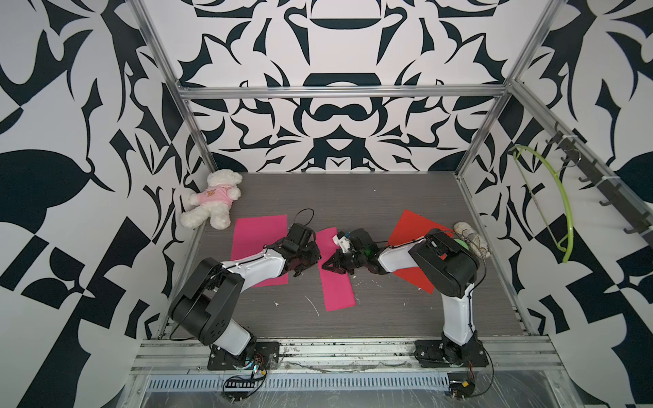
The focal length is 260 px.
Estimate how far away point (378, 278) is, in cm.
91.2
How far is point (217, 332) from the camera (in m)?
0.46
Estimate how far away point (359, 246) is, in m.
0.81
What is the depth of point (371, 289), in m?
0.88
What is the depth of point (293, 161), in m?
1.23
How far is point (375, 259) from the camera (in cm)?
74.2
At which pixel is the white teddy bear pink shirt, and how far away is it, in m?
(214, 204), 1.015 m
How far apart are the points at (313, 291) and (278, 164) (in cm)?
62.4
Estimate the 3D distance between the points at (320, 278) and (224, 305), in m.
0.49
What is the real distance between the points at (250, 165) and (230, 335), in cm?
83.6
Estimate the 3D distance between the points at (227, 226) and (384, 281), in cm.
60.5
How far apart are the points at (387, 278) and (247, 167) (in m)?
0.81
